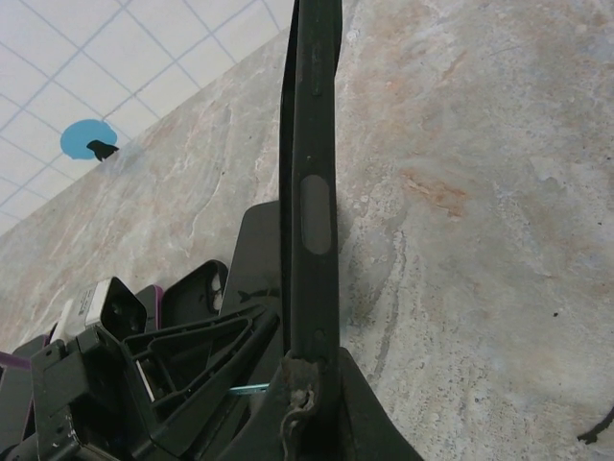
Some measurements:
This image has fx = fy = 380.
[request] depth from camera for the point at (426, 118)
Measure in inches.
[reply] 10.6
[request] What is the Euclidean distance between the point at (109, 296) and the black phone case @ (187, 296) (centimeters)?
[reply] 8.9
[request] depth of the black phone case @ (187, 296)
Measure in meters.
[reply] 0.315
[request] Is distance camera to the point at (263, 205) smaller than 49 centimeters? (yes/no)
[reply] yes
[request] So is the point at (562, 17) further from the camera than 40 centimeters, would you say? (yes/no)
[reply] no
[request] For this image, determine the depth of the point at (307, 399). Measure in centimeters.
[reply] 7.3
